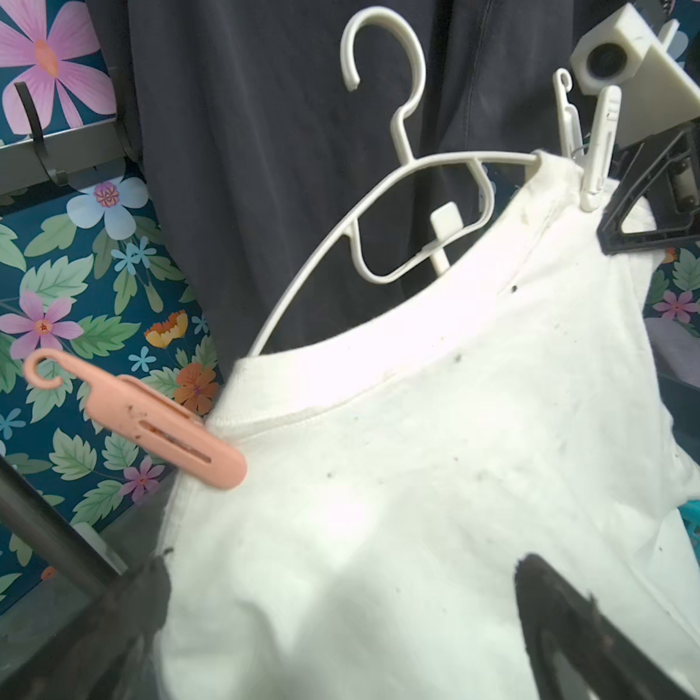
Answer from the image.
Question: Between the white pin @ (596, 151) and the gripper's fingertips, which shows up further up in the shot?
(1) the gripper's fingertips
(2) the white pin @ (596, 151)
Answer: (2) the white pin @ (596, 151)

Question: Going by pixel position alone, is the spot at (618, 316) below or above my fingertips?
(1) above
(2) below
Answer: (1) above

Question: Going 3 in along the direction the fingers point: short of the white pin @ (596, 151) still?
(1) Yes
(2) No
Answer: (1) Yes

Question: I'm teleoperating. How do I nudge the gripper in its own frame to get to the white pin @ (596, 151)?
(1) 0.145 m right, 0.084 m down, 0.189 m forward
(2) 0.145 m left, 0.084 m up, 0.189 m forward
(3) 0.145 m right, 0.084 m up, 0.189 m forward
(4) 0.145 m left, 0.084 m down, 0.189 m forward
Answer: (3) 0.145 m right, 0.084 m up, 0.189 m forward

